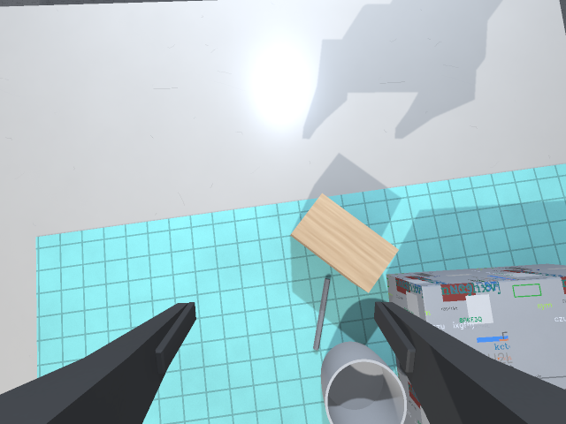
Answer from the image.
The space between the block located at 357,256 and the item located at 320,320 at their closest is 1cm.
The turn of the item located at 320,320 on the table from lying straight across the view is 79 deg.
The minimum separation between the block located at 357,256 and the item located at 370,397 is 5cm.
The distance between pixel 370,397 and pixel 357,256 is 12cm.
